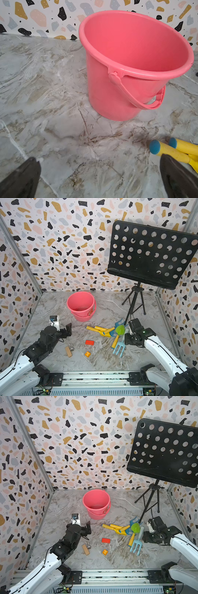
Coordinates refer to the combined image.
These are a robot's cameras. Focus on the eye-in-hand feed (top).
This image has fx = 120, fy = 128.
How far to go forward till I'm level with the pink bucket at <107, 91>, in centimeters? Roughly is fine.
Something like 14 cm.
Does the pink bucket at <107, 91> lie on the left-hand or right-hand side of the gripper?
That's right.
